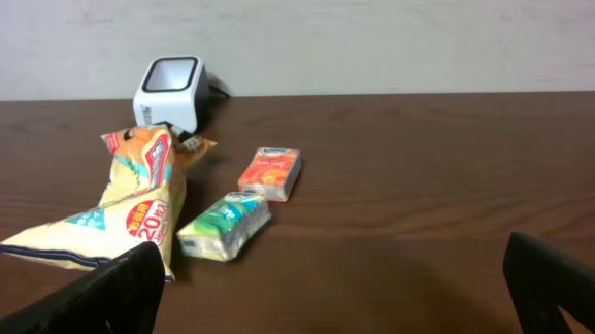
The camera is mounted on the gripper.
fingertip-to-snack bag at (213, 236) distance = 0.212 m
